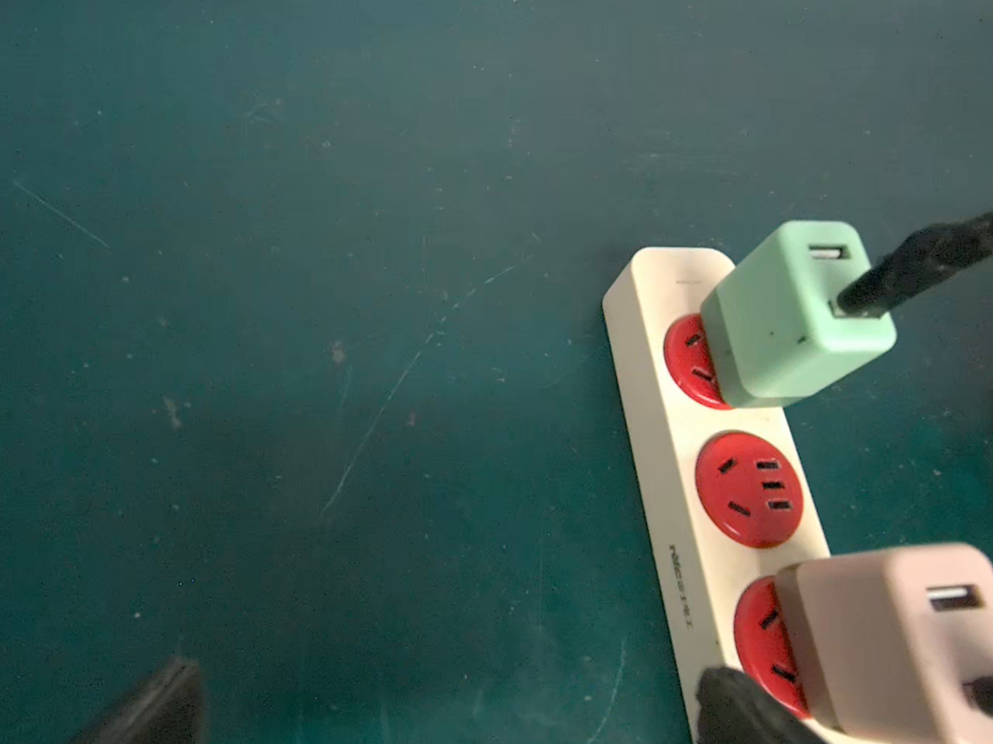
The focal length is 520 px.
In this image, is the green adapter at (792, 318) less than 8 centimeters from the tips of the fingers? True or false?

false

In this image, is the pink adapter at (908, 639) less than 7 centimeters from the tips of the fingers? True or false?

false

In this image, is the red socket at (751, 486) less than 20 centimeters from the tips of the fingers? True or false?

true

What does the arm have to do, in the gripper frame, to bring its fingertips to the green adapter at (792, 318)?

9.6 centimeters right, then 4.1 centimeters up, then 7.8 centimeters forward

